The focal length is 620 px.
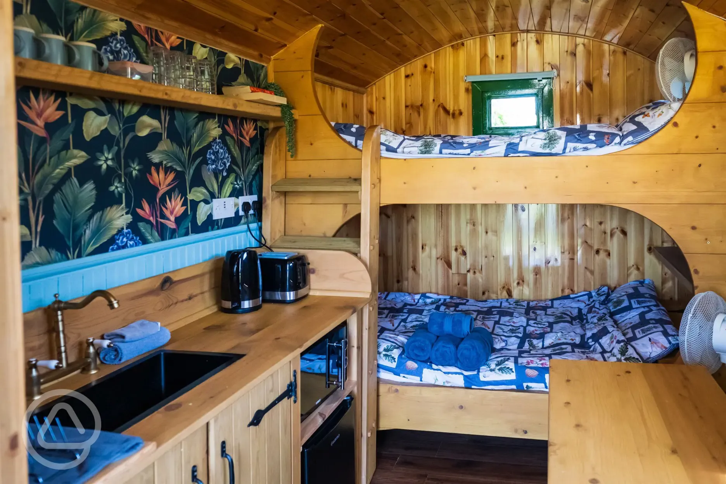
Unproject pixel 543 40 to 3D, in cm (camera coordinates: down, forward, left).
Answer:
(-138, 424, -124)

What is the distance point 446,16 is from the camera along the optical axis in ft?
12.0

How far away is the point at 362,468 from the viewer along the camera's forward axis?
258cm

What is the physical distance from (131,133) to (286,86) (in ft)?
3.45

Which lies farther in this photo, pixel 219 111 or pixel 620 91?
pixel 620 91

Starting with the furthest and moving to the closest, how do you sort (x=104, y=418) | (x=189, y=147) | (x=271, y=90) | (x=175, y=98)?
(x=271, y=90) > (x=189, y=147) > (x=175, y=98) > (x=104, y=418)

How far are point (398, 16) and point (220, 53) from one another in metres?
1.24

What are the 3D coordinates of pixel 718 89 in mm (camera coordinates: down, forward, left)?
(-609, 2473, -1423)

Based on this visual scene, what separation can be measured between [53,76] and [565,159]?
197 centimetres

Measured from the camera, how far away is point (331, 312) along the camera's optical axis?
2.24 m

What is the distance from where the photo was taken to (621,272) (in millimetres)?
4199

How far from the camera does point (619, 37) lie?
13.0ft

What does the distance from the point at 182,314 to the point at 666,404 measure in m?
1.50

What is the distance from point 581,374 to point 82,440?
1.37m

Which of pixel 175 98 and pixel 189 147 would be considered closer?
pixel 175 98

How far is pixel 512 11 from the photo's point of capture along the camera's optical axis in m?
3.69

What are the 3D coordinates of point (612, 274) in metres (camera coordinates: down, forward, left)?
(0.22, 4.21, -1.70)

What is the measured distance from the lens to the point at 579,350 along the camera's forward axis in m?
2.94

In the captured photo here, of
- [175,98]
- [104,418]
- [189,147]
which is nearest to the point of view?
[104,418]

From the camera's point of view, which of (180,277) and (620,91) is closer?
(180,277)

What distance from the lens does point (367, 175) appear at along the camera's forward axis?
259cm

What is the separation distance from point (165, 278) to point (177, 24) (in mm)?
873

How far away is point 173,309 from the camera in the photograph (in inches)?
81.1
